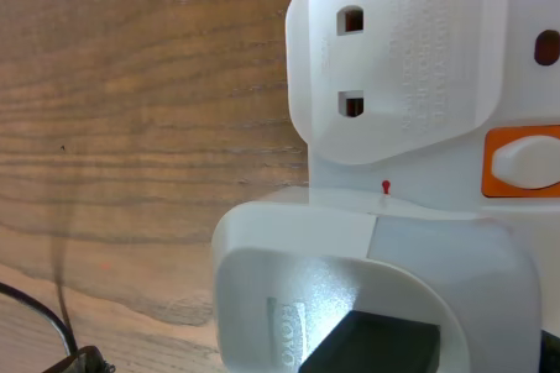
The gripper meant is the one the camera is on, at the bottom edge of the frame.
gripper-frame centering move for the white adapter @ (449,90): Right: 3.4 cm and up: 6.1 cm
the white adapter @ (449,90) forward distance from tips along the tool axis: 1.7 cm
